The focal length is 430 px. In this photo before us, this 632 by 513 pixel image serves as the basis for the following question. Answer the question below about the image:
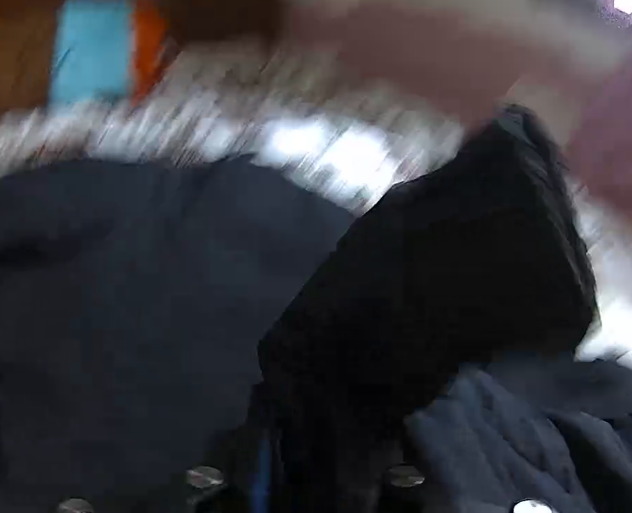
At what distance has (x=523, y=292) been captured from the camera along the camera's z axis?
0.07 metres

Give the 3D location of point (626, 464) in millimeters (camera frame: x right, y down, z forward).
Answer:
(178, 112, 172)

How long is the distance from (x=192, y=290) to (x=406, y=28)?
121.0cm

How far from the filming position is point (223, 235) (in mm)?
285

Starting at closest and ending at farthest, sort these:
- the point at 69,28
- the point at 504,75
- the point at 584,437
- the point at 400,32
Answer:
the point at 584,437 < the point at 69,28 < the point at 504,75 < the point at 400,32

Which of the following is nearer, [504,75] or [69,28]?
[69,28]

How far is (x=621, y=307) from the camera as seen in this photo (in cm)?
39.7

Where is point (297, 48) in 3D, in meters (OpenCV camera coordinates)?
(-0.056, -0.738, 1.382)

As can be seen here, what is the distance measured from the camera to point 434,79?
115.0 centimetres

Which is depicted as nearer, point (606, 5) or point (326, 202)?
point (326, 202)

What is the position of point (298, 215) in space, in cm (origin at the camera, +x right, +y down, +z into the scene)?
(-1.3, -3.1, 32.5)

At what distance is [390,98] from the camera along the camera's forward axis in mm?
976

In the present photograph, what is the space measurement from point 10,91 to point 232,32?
79.2cm

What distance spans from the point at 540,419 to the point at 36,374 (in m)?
0.27

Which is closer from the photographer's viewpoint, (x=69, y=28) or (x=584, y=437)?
(x=584, y=437)

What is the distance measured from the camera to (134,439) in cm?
16.4

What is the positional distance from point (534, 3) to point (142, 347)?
1.21m

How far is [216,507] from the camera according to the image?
67 mm

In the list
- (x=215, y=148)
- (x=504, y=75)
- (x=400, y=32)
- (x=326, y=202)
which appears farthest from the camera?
(x=400, y=32)

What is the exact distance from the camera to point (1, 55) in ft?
2.01

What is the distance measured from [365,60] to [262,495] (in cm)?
139.1

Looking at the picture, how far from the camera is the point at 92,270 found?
224 millimetres

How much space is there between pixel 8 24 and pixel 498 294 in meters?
1.00
